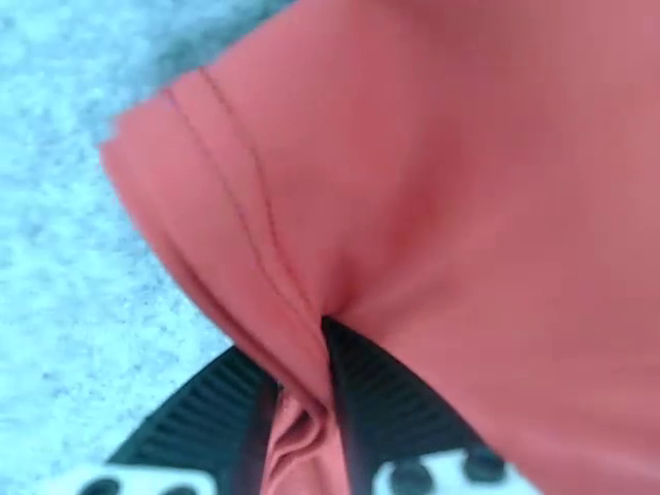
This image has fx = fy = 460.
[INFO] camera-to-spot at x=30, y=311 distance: 0.116 m.
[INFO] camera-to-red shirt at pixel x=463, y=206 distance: 0.113 m.
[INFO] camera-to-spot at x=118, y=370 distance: 0.122 m.
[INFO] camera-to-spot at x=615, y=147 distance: 0.109 m.
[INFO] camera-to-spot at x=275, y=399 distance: 0.115 m.
